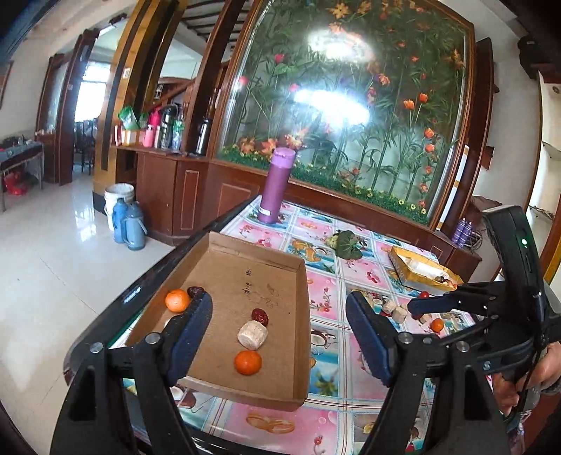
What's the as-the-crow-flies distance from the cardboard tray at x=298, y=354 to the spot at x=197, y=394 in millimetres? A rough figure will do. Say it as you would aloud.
One hundred forty-three millimetres.
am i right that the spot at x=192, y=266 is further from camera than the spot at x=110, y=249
No.
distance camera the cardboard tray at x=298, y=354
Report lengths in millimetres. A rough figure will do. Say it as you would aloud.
Two hundred fifty-nine millimetres.
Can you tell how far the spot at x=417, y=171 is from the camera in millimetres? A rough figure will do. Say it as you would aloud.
One thousand three hundred sixty-six millimetres.
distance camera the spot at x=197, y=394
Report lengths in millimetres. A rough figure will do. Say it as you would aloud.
One hundred seventy-eight millimetres.
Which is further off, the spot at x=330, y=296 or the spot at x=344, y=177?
The spot at x=344, y=177.
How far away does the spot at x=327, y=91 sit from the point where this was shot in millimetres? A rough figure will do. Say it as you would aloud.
One thousand two hundred twenty-four millimetres.
